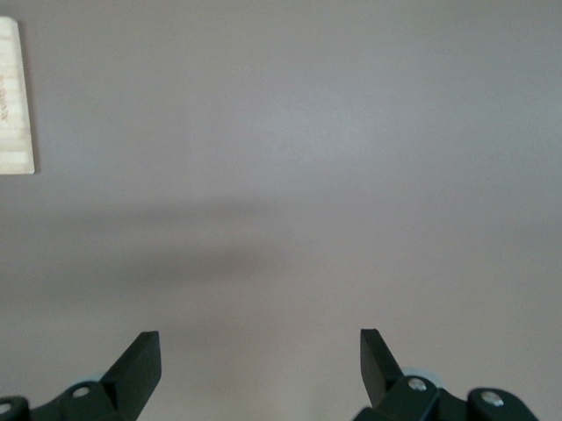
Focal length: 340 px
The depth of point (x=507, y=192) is 60.0 centimetres.
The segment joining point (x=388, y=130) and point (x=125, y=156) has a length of 44.9 centimetres.
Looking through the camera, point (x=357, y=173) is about 58.7 centimetres away.
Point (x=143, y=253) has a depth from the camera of 59.4 centimetres.
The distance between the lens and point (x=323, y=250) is 60.4 centimetres.
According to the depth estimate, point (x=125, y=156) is 57.0 centimetres from the camera.
